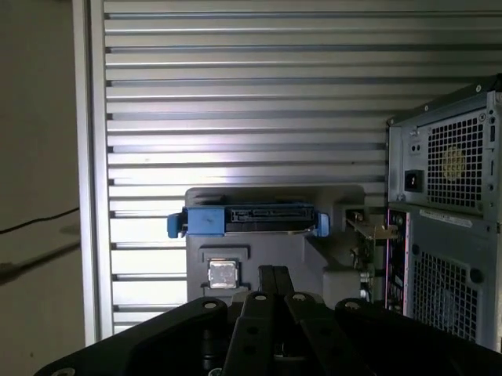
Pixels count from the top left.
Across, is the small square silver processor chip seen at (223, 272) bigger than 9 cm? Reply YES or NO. NO.
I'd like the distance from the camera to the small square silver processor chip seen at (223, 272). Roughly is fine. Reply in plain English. The small square silver processor chip seen at (223, 272) sits 36 cm from the camera.
